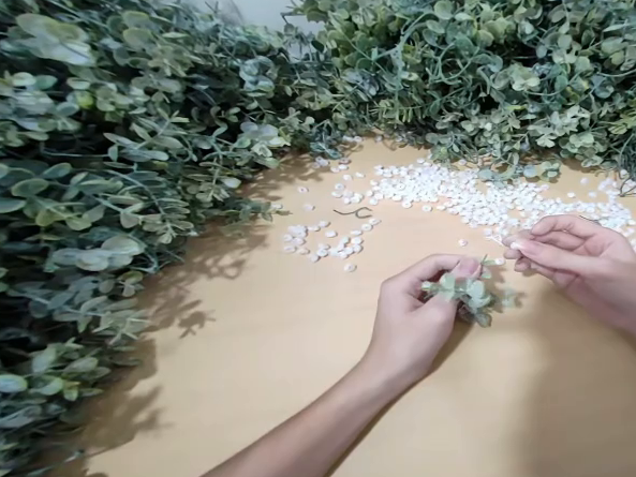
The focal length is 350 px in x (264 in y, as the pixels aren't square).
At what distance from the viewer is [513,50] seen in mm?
295

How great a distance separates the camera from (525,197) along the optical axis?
1.056 ft

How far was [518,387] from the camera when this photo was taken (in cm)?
22.8

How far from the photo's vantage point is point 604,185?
11.87 inches

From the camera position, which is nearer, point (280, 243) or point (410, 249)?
point (410, 249)

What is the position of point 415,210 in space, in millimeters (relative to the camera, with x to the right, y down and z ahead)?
(93, -39, 353)

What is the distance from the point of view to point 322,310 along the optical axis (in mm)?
319

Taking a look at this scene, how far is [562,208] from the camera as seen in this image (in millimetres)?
299

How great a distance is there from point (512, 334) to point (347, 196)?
0.806 feet

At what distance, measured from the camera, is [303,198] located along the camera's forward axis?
404 mm

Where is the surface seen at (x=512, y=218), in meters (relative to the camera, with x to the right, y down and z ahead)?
(0.183, -0.028, 0.309)

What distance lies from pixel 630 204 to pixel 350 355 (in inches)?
13.38

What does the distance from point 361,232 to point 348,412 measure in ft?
0.654

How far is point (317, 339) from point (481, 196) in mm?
232

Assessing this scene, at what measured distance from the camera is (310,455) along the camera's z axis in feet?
0.732

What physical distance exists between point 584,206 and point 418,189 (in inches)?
7.15

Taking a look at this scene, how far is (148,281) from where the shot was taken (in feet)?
1.310

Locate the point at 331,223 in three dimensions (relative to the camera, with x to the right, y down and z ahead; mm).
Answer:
(13, -20, 372)

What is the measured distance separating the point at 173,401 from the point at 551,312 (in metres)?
0.295
